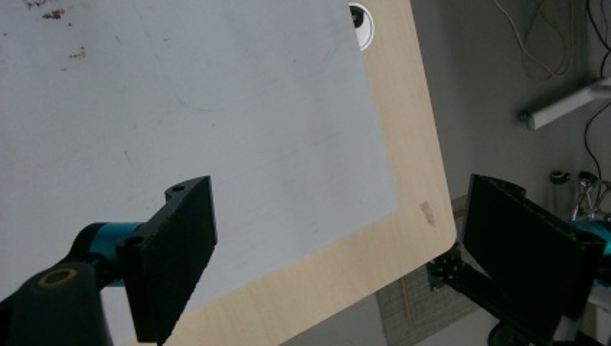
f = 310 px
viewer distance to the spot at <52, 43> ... 26.3cm
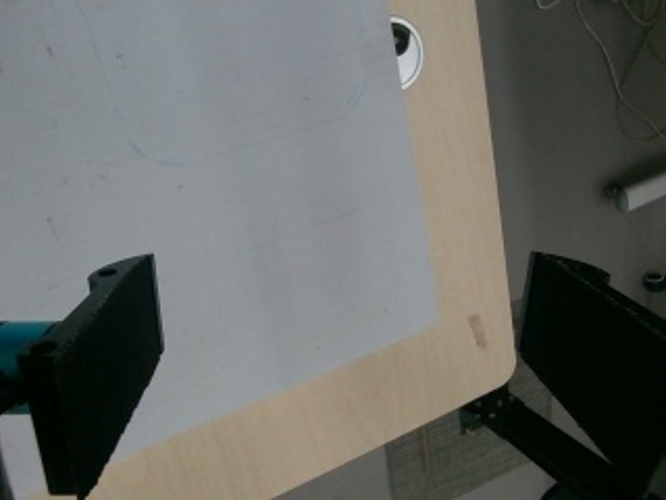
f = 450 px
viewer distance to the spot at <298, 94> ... 31.9cm
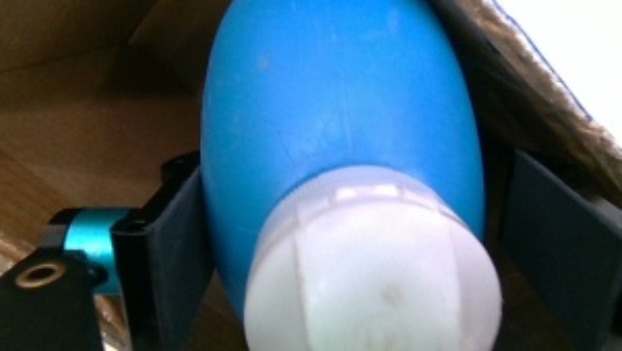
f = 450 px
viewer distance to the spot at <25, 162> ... 11.2cm
